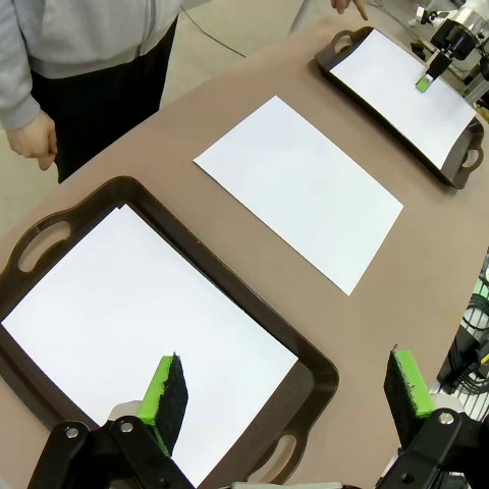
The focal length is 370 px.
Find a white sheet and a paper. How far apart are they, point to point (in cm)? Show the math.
White sheet: at (380, 70), depth ≈ 73.0 cm
Paper: at (280, 167), depth ≈ 55.2 cm
Gap across the image ≈ 35.2 cm
Depth gap = 73.0 − 55.2 = 17.8 cm
Total distance = √(gap across the image² + depth gap²) = √(35.2² + 17.8²) = 39.4 cm
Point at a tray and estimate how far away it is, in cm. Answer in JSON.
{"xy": [303, 394], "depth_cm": 43.8}
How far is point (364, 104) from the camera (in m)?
0.642
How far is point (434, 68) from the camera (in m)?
0.701
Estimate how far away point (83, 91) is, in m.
0.541
